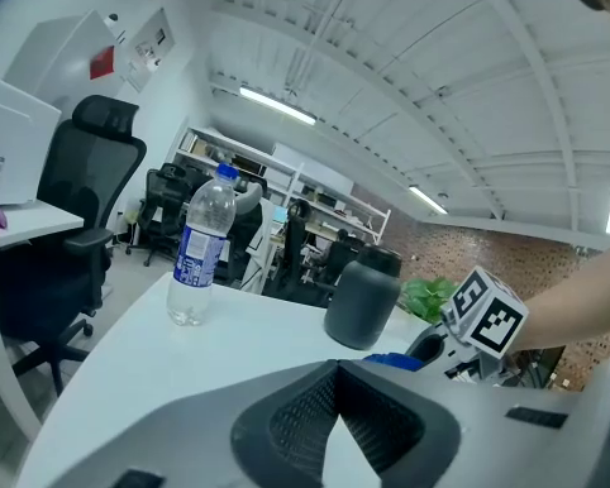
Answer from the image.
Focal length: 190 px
| the blue cloth near x=391, y=359 depth estimate | 0.22 metres. |
| proximity winner the point at x=408, y=427 vs the point at x=327, y=132 | The point at x=408, y=427. |
| the point at x=348, y=163 z-depth | 3.91 metres. |
| shallower of the point at x=479, y=116 and the point at x=424, y=245 | The point at x=479, y=116. |
| the point at x=223, y=109 distance from lens | 3.13 metres. |
| distance camera to the point at x=247, y=173 | 1.39 metres. |
| range the point at x=247, y=173 to the point at x=348, y=163 | 3.10 metres. |
